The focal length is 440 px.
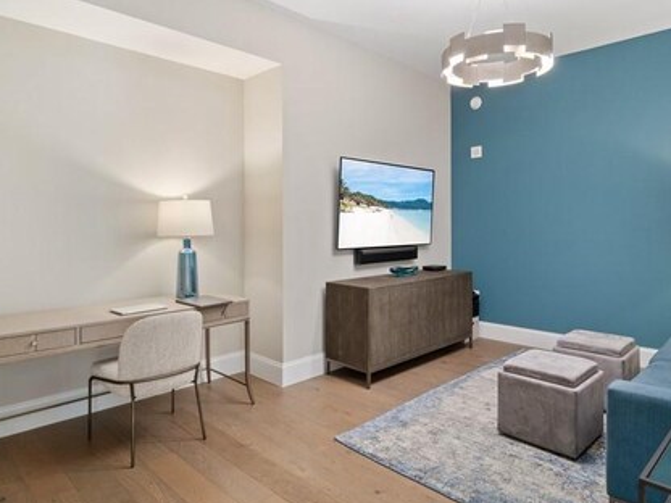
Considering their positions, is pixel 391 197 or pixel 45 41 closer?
pixel 45 41

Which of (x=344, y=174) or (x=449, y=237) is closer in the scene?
(x=344, y=174)

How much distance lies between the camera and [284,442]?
2638mm

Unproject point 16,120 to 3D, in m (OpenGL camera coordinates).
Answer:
(-1.90, 0.80, -2.73)

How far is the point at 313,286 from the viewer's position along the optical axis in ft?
12.1

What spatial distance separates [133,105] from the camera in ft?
10.4

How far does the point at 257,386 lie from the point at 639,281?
3.40 meters

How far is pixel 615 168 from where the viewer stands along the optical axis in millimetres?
3828

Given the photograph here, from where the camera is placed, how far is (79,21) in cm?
273

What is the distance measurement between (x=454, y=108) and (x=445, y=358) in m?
2.83

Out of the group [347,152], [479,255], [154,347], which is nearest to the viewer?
[154,347]

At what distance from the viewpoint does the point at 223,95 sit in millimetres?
3654

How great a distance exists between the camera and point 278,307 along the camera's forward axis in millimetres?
3530

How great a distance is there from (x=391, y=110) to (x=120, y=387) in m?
3.28

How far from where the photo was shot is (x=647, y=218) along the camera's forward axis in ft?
12.0

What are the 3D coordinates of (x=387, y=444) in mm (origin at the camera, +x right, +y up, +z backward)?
(312, -1106, -2555)

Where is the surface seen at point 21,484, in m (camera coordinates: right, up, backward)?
(-1.52, -1.13, -2.28)

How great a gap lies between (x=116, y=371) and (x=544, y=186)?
157 inches

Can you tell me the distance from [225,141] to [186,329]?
1765 millimetres

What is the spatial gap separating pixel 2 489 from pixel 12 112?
2.05 m

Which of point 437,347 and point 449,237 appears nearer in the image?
point 437,347

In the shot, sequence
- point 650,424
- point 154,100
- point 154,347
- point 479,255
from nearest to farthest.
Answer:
point 650,424
point 154,347
point 154,100
point 479,255

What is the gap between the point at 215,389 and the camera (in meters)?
3.49
